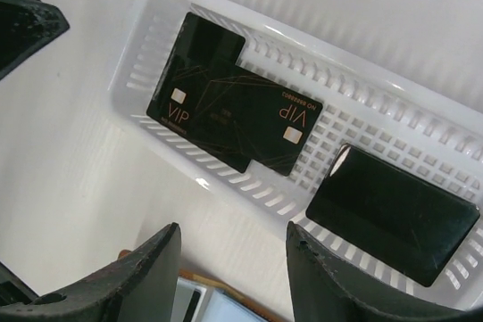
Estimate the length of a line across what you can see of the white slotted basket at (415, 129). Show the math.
Physical size ≈ 11.3 cm
Opposite edges: (282, 237), (362, 59)
Size in the image = sqrt((362 - 282)^2 + (237 - 59)^2) = 195 px
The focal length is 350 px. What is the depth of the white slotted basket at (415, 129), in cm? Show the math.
Distance from the camera = focal length * physical size / size in the image = 350 * 11.3 / 195 = 20.3 cm
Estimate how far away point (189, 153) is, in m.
0.250
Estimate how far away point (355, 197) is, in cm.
22.0
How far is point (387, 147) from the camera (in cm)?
21.6
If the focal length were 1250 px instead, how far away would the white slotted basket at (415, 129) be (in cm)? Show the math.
Distance from the camera = focal length * physical size / size in the image = 1250 * 11.3 / 195 = 72.4 cm
